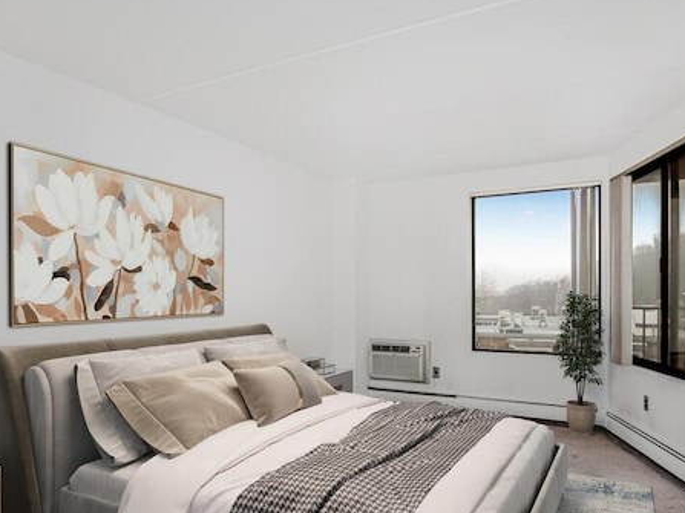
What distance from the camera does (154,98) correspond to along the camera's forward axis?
3.48 m

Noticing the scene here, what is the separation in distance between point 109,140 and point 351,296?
2991 mm

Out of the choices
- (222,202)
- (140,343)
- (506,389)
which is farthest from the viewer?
(506,389)

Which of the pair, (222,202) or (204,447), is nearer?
(204,447)

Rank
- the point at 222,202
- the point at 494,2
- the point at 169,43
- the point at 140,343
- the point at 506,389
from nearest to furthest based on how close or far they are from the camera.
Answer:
the point at 494,2 → the point at 169,43 → the point at 140,343 → the point at 222,202 → the point at 506,389

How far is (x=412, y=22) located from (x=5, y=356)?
2.49 meters

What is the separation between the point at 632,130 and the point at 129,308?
3.85 meters

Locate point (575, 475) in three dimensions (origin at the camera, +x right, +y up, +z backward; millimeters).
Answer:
(1605, -1509, -3467)

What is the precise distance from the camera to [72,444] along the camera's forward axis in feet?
8.49

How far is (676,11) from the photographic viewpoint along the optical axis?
2.38 m

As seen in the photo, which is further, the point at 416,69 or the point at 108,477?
the point at 416,69

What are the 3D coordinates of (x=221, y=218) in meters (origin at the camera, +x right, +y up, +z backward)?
(-0.93, 0.29, -4.14)

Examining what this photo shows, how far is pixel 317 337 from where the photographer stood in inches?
211

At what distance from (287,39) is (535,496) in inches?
97.2

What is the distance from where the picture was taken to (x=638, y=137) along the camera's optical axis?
415cm

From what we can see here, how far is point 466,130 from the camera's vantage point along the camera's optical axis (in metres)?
4.07

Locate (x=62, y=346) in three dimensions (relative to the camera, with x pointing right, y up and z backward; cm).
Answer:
(-149, -49, -284)

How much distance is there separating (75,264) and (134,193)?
610 mm

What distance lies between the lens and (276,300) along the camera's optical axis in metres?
4.75

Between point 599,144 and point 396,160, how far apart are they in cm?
174

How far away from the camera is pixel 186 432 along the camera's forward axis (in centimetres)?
247

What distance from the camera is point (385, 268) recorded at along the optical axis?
5762mm

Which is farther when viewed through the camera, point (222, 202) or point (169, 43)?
point (222, 202)
